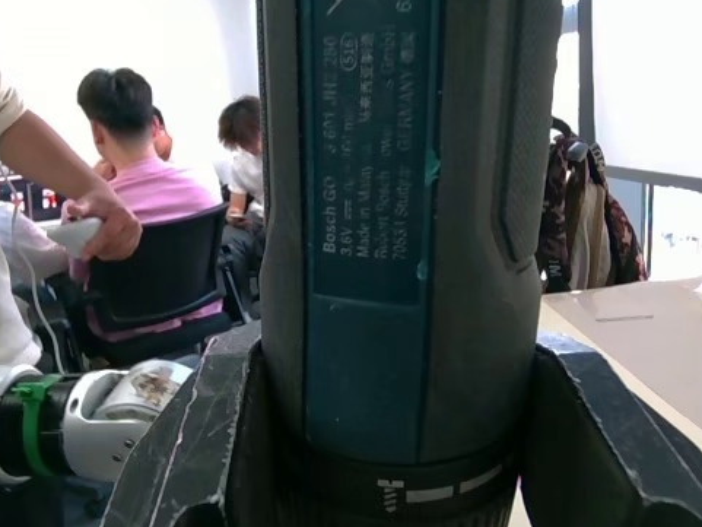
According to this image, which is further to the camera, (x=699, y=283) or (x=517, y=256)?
(x=699, y=283)

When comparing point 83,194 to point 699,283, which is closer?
point 699,283

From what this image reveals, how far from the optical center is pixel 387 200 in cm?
6.2

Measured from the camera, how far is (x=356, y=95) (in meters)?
0.060

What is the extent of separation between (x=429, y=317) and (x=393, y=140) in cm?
2.0

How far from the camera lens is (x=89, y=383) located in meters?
0.310

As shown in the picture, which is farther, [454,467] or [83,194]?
[83,194]

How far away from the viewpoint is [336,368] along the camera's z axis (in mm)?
69

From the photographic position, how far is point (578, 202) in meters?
0.919

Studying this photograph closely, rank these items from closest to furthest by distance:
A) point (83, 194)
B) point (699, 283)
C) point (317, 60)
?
point (317, 60)
point (699, 283)
point (83, 194)

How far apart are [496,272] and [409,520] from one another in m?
0.035

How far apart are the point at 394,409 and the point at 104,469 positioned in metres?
0.282

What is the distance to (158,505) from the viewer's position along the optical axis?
57mm

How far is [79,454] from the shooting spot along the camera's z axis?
0.977ft

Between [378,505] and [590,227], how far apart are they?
36.96 inches

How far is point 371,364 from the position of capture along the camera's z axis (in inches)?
2.65

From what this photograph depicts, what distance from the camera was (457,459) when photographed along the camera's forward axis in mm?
72

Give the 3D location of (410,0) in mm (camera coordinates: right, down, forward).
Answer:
(6, -26, 58)

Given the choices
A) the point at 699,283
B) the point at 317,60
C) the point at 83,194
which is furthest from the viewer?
the point at 83,194

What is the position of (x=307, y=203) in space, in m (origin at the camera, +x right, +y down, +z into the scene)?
(-0.005, -0.007, 0.064)

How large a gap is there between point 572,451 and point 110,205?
2.979ft

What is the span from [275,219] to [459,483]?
4.1 cm

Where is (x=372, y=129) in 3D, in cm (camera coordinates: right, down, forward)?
(0.2, -1.4, 6.1)
